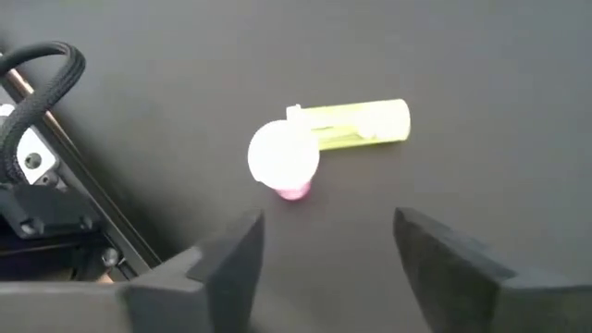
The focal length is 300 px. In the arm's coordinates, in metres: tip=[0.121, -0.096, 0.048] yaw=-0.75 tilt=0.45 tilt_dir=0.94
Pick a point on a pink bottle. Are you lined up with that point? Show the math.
Pink bottle: pixel (284, 162)
Going straight down, the gripper lands at: (322, 214)
Offset right in the picture: about -0.014 m
Offset up in the picture: about 0.021 m
Picture right, in the arm's axes = (cos(yaw), sin(yaw)) = (cos(-0.75), sin(-0.75)) = (0.732, -0.682)
Picture up, in the arm's axes = (-sin(yaw), cos(yaw)) = (0.682, 0.732)
Move = offset right * picture right + offset up * picture up = -0.014 * (0.732, -0.682) + 0.021 * (0.682, 0.732) = (0.004, 0.025) m
Target = tip + move = (0.121, -0.096) + (0.004, 0.025) = (0.125, -0.071) m
Length of the move = sqrt(0.004^2 + 0.025^2) = 0.025 m
Lined up (within 0.02 m)? 0.025 >= 0.02, so no
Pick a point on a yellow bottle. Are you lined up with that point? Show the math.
Yellow bottle: pixel (356, 124)
Going straight down, the gripper lands at: (322, 214)
Offset right in the picture: about 0.019 m
Offset up in the picture: about 0.049 m
Picture right, in the arm's axes = (cos(yaw), sin(yaw)) = (cos(-0.75), sin(-0.75)) = (0.732, -0.682)
Picture up, in the arm's axes = (-sin(yaw), cos(yaw)) = (0.682, 0.732)
Move = offset right * picture right + offset up * picture up = 0.019 * (0.732, -0.682) + 0.049 * (0.682, 0.732) = (0.047, 0.023) m
Target = tip + move = (0.121, -0.096) + (0.047, 0.023) = (0.168, -0.073) m
Length of the move = sqrt(0.047^2 + 0.023^2) = 0.052 m
Lined up (within 0.02 m)? 0.052 >= 0.02, so no
